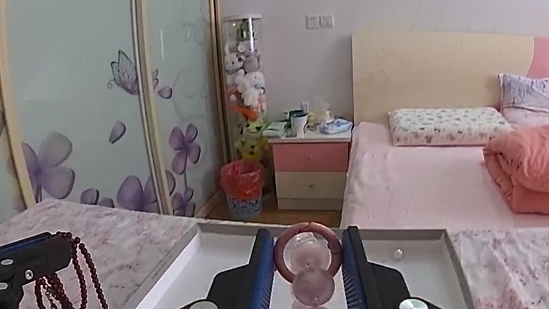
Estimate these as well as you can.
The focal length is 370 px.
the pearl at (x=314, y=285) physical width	14 millimetres
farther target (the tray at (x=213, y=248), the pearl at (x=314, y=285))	The tray
